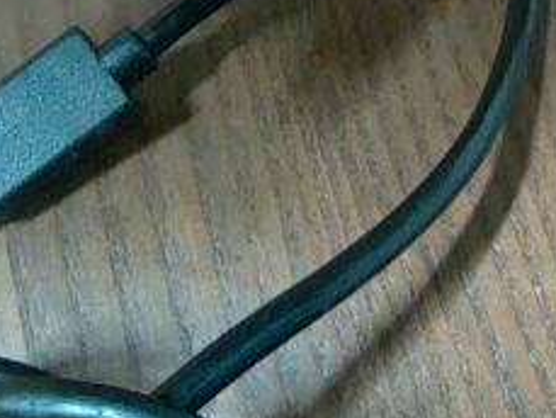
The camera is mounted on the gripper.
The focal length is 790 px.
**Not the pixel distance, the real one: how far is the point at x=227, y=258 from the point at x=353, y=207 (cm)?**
It's about 2.0 cm.

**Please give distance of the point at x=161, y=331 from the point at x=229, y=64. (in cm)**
approx 4.3 cm

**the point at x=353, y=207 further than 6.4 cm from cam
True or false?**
True

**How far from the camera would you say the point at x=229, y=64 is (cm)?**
About 12.6 cm.

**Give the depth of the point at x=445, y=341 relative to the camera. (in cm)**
It's roughly 10.9 cm from the lens.

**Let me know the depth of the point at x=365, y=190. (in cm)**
Depth: 11.7 cm.

